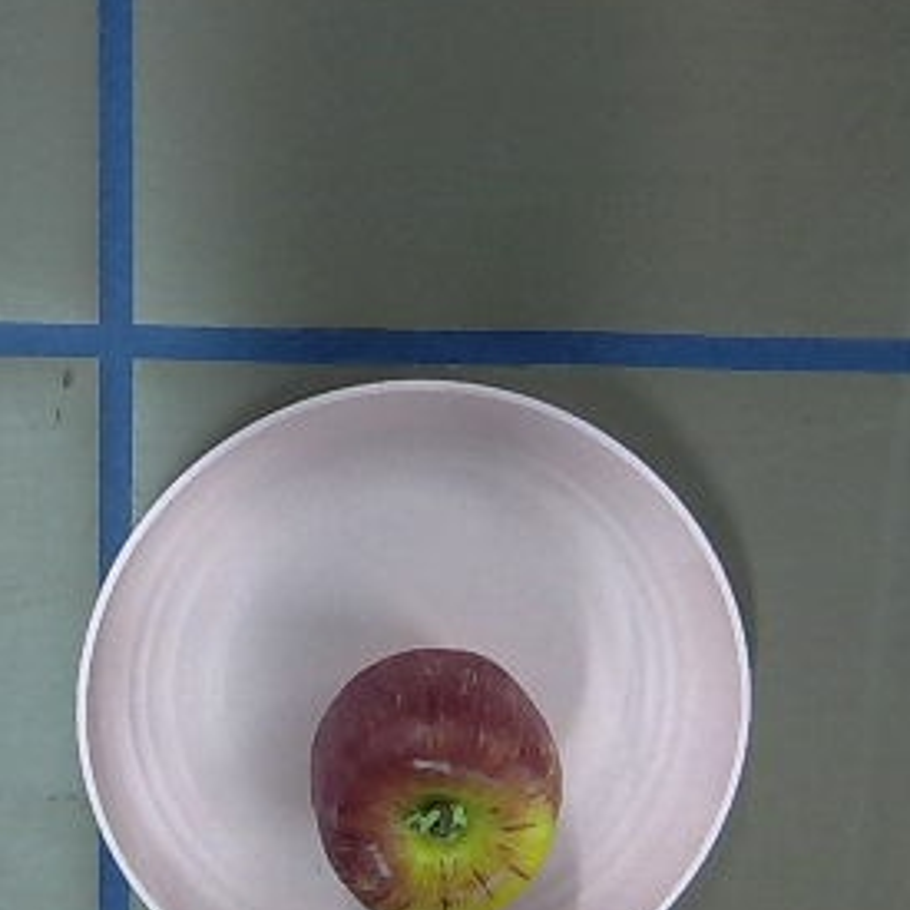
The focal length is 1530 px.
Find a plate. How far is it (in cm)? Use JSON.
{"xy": [256, 676], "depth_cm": 47.5}
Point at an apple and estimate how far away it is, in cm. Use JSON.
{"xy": [441, 789], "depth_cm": 41.1}
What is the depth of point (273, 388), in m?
0.462
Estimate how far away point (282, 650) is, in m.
0.474
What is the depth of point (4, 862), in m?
0.492
